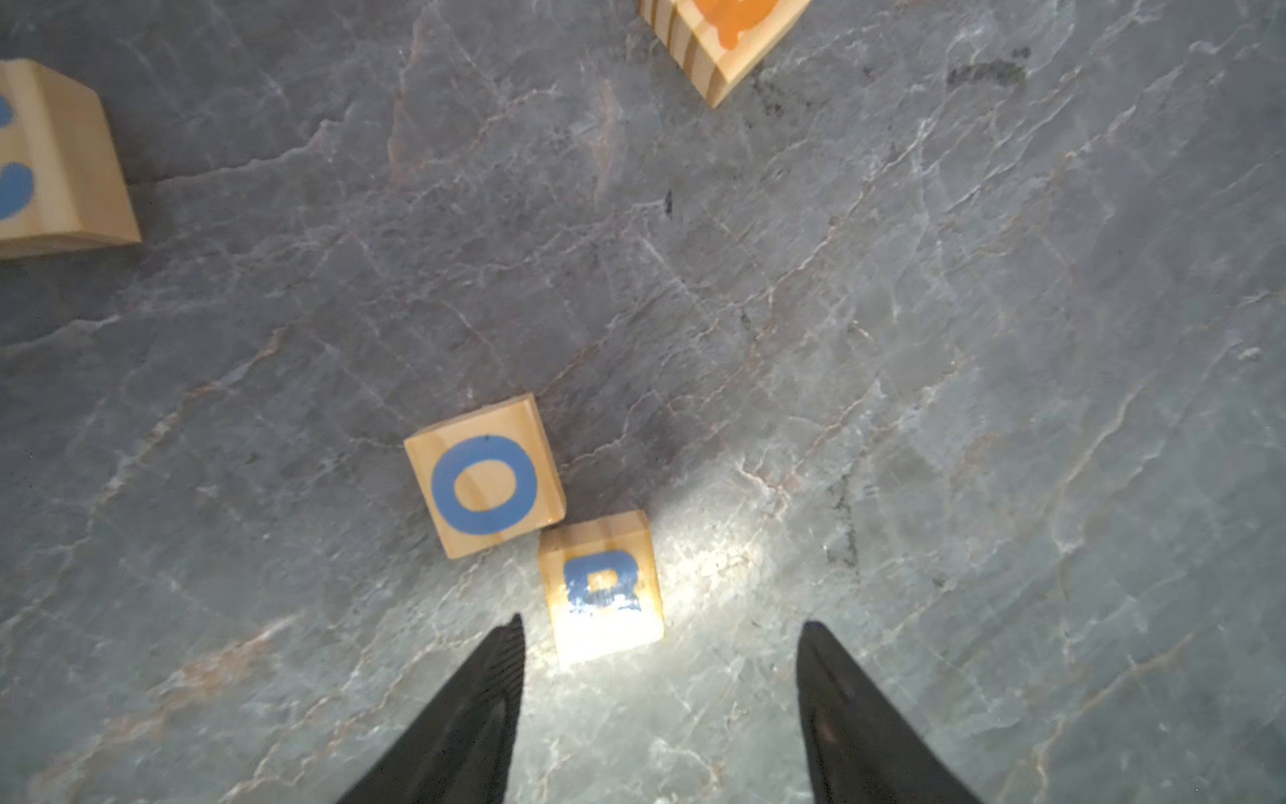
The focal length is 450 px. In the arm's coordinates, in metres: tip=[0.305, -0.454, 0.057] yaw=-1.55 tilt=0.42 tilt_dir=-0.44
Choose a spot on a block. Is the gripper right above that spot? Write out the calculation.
Block: at (596, 557)
Going straight down, the gripper lands at: (629, 594)
Offset right in the image ≈ -0.009 m
Offset up in the image ≈ 0.010 m
Image right, in the arm's axes = (cos(yaw), sin(yaw)) = (cos(-1.55), sin(-1.55)) = (0.021, -1.000)
Image up, in the arm's axes = (-sin(yaw), cos(yaw)) = (1.000, 0.021)
Move = offset right · image right + offset up · image up = -0.009 · (0.021, -1.000) + 0.010 · (1.000, 0.021) = (0.010, 0.009) m
Goal = tip + move = (0.305, -0.454) + (0.010, 0.009) = (0.315, -0.445) m
Length of the move = √(0.010² + 0.009²) = 0.013 m
Lined up (within 0.02 m)? 0.013 < 0.02, so yes
